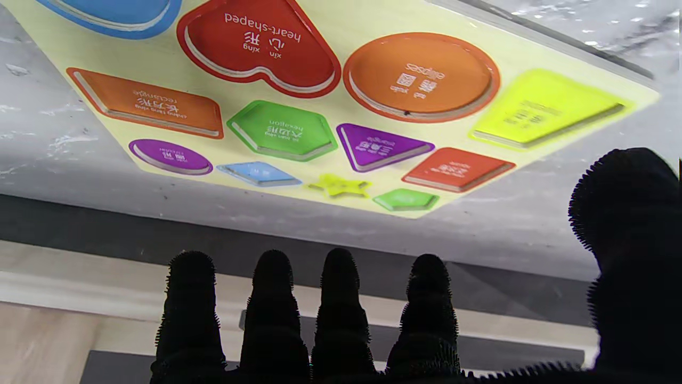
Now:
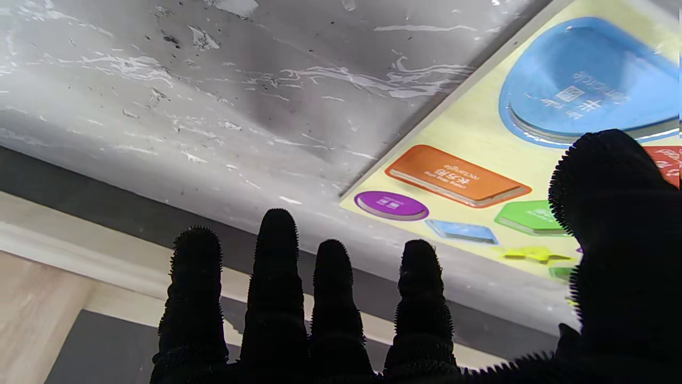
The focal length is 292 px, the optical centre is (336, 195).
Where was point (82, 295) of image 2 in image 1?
[88, 334]
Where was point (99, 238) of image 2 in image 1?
[97, 269]
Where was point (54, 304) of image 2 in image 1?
[59, 349]
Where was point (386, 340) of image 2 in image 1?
hidden
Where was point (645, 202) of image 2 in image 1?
on the gripper
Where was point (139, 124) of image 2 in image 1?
[40, 88]
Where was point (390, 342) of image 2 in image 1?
hidden
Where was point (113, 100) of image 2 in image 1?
out of view
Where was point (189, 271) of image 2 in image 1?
on the gripper
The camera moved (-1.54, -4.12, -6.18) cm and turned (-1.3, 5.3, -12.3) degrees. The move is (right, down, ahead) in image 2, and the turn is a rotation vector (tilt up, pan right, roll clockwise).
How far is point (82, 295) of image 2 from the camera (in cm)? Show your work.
Same point in image 1: (88, 334)
Lens distortion: small
Without the rotation = (88, 334) rotated by (1.3, -5.3, 12.3) degrees = (14, 275)
Shift in x = 14 - 82 = -68 px
Pixels from centre = 14 - 336 = -322 px
Depth = (focal length * move right - pixels from centre * move ahead) / shift = (292 * (-1.54) - (-322) * (-6.18)) / (-68) = (-449.68 - 1989.96) / (-68) = -2439.64 / (-68) = 35.9 cm
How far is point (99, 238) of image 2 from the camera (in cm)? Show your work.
Same point in image 1: (97, 269)
Lens distortion: small
Without the rotation = (97, 269) rotated by (1.3, -5.3, 12.3) degrees = (38, 208)
Shift in x = 38 - 99 = -61 px
Pixels from centre = 38 - 336 = -298 px
Depth = (focal length * move right - pixels from centre * move ahead) / shift = (292 * (-1.54) - (-298) * (-6.18)) / (-61) = (-449.68 - 1841.64) / (-61) = -2291.32 / (-61) = 37.6 cm
